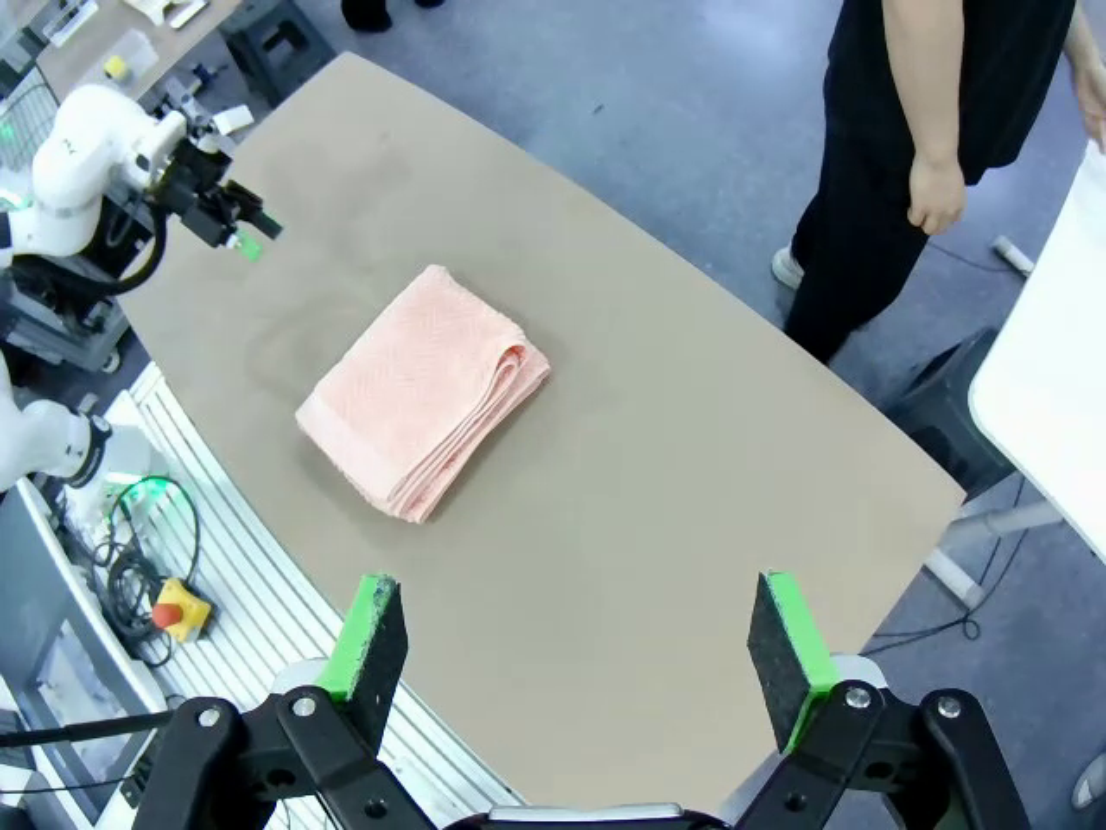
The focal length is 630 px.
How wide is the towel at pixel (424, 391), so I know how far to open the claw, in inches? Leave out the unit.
9.9

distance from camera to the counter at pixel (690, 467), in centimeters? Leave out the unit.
68.7

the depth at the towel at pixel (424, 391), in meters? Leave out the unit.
0.689

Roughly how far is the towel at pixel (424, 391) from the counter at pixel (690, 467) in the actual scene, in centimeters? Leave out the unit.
30.9

